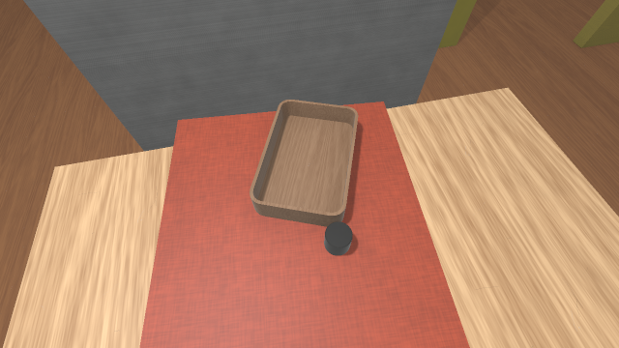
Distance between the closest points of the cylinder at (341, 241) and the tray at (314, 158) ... 0.007 m
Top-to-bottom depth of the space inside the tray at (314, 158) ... 0.036 m
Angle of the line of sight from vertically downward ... 32 deg
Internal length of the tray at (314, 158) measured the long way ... 0.204 m
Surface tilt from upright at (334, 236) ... 90 deg
